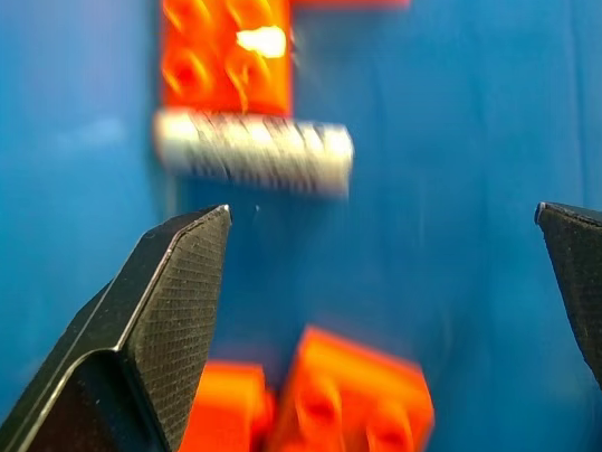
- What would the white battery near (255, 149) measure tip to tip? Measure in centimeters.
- Probably 5.0 cm.
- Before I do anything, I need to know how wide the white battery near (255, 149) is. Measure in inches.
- Roughly 0.7 in.
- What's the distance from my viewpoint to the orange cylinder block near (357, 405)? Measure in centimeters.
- Roughly 9.8 cm from the viewpoint.
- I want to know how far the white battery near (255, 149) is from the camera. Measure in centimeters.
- About 10.9 cm.
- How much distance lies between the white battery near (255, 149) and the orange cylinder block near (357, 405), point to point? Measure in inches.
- 2.5 in or so.
